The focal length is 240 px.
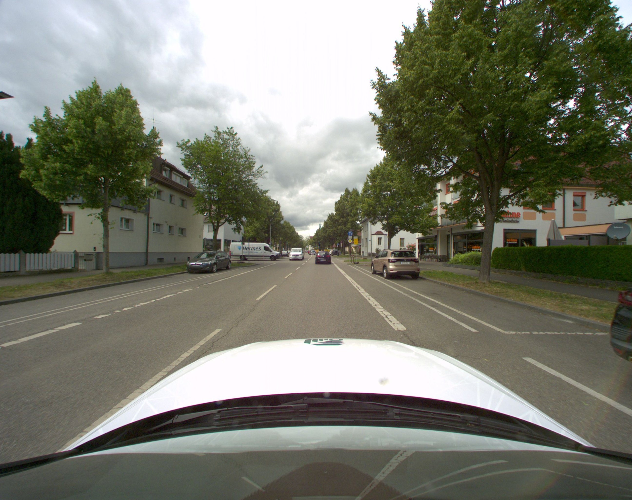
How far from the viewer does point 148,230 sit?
61.7 ft

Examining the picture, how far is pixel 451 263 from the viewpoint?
60.7 feet

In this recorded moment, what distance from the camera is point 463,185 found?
38.4ft

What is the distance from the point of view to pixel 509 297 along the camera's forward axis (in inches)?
284

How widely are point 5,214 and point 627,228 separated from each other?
3167 cm

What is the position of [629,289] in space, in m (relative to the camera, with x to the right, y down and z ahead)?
(3.28, 0.43, 2.51)

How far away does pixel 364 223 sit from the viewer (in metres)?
52.8

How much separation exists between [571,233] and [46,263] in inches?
1386

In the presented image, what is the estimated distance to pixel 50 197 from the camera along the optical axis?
34.5ft

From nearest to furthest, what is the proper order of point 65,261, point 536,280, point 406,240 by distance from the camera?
point 536,280 < point 65,261 < point 406,240

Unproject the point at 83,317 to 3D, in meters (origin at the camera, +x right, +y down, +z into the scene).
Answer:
(-5.43, 1.56, 5.41)

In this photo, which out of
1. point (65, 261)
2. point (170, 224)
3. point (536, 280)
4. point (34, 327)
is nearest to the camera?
point (34, 327)

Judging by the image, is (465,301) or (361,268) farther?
(361,268)

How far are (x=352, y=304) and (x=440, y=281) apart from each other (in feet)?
19.8

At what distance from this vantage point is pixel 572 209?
20.3 m

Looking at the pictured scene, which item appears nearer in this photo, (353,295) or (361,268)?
(353,295)

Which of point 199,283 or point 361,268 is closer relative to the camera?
point 199,283

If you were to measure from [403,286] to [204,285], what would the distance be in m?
8.37

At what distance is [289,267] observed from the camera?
795 inches

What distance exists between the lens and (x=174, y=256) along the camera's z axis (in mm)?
22411

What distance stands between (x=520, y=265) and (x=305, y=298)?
11857 millimetres

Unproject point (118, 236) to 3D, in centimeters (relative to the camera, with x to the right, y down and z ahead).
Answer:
(-1374, -83, 1611)

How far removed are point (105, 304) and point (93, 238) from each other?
11.7 meters
